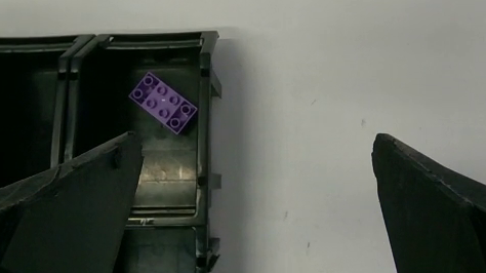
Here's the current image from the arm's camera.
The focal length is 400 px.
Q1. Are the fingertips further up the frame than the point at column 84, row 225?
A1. Yes.

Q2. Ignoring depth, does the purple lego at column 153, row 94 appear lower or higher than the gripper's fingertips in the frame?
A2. The purple lego at column 153, row 94 is higher in the frame.

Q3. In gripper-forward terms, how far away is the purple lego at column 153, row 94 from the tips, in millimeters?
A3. Roughly 168 mm.

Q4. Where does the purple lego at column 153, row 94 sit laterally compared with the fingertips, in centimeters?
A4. Around 10.9 cm left.

